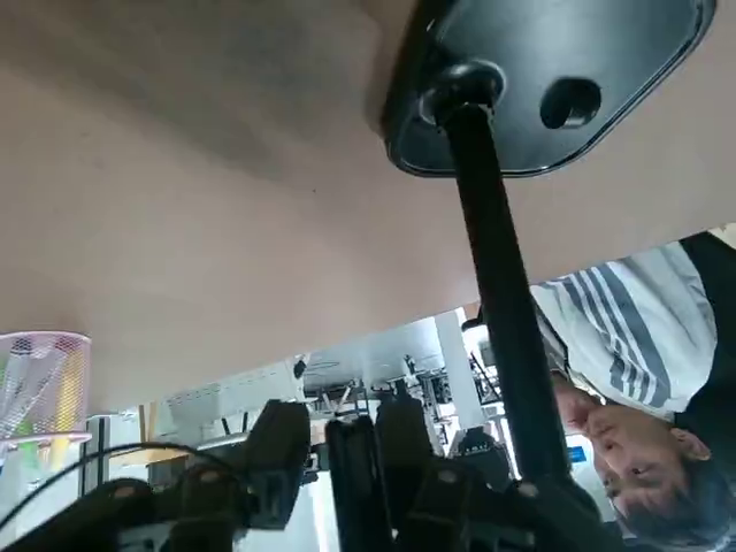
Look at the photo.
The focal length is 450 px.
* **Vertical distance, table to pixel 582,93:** 0.9 in
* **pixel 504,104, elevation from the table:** 0.7 in
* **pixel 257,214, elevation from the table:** 0.0 in
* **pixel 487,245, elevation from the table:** 3.5 in
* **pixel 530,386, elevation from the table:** 5.7 in
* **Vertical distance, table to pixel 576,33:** 0.7 in
